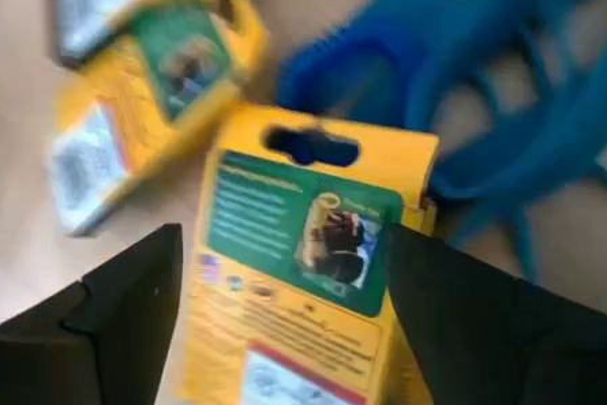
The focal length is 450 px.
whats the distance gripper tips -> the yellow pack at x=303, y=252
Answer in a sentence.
The gap from the gripper tips to the yellow pack at x=303, y=252 is around 1.0 cm.

